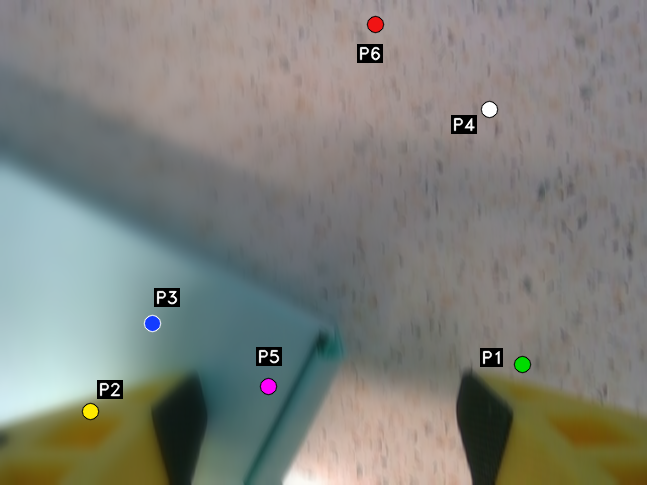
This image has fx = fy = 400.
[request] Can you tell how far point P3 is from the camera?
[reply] Roughly 9.6 cm.
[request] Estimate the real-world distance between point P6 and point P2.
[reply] Roughly 14.0 cm.
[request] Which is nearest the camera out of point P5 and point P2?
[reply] Point P2.
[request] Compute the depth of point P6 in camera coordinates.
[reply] Roughly 13.7 cm.
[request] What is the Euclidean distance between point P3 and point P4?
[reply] Roughly 12.4 cm.
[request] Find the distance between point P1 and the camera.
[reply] Roughly 12.9 cm.
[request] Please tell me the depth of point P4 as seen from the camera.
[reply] Roughly 13.3 cm.
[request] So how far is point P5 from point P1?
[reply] Roughly 8.6 cm.
